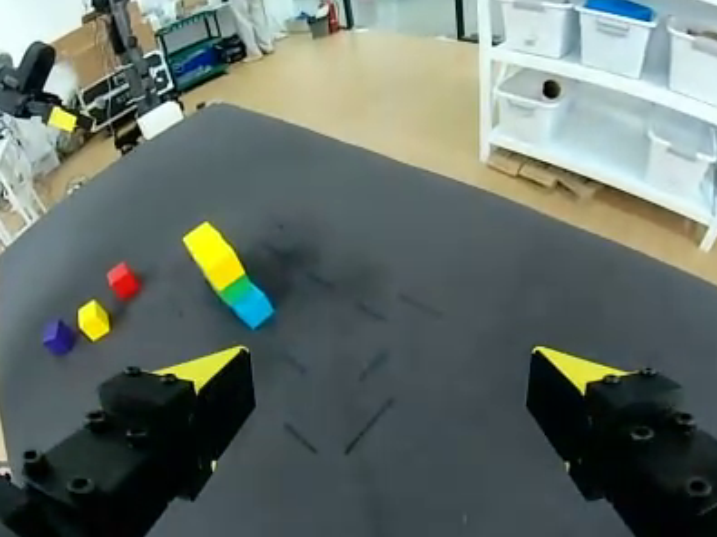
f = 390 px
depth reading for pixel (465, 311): 34.2 cm
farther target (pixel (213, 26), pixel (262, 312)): pixel (213, 26)
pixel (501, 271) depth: 36.3 cm
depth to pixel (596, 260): 34.4 cm
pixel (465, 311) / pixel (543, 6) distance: 127.0 cm
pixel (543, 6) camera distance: 99.3 cm
